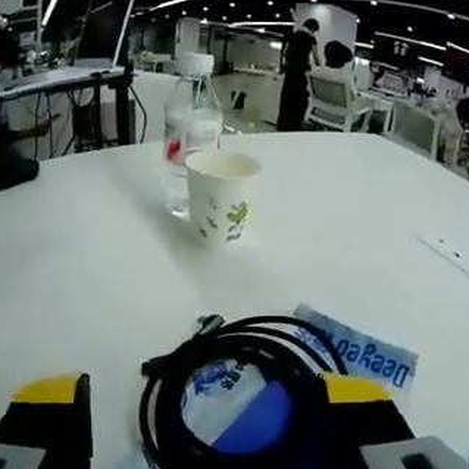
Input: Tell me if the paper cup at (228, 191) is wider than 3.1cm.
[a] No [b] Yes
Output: b
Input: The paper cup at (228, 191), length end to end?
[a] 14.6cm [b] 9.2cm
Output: b
